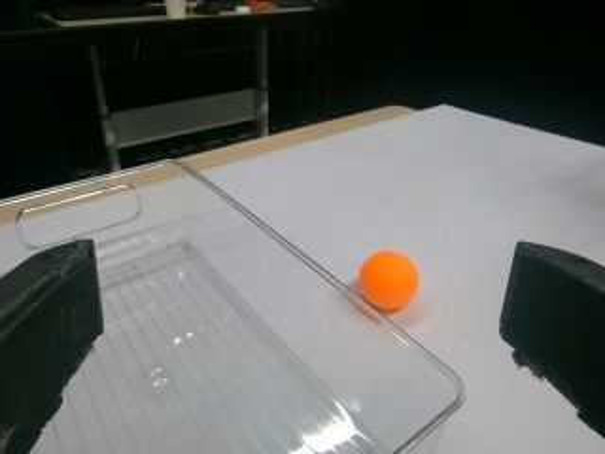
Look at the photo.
The depth at the orange ball near (x=388, y=282) is 0.28 meters.
In terms of distance to the camera, between the spot at (x=216, y=116) and the spot at (x=31, y=186) the larger belongs to the spot at (x=216, y=116).
A straight line from the orange ball near (x=388, y=282) to the spot at (x=471, y=186) would be 0.25 meters long.
The real-world distance between the spot at (x=216, y=116) and the spot at (x=163, y=192) is approximately 1.66 meters.
The range from the camera to the spot at (x=488, y=316) is 0.30 meters.
